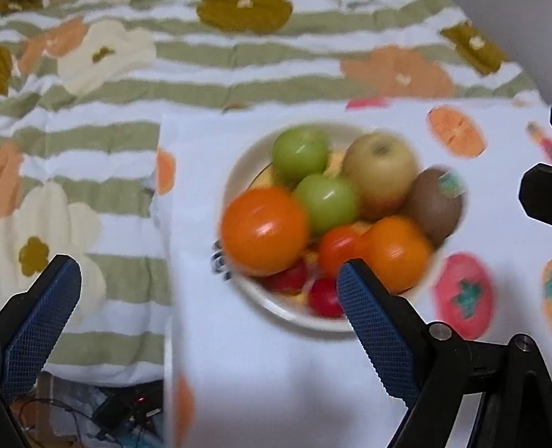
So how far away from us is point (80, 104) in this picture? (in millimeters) 608 millimeters
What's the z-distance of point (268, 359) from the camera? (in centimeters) 24.1 centimeters
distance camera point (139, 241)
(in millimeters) 496 millimeters
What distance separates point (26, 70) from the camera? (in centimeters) 61.9 centimeters
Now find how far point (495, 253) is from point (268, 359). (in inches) 9.5 inches
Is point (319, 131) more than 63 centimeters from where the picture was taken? No
